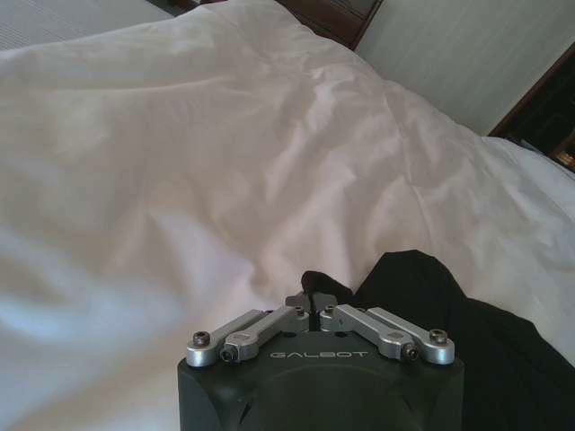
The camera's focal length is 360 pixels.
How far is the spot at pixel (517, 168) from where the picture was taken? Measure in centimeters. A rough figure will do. 115 cm
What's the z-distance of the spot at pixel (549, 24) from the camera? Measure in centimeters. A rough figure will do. 274 cm
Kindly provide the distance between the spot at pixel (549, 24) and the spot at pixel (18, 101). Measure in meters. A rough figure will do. 3.64 m
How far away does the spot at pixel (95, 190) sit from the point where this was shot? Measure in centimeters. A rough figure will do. 23 cm
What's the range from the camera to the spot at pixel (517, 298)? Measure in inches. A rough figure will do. 17 in
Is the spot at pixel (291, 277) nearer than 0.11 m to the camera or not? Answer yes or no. No
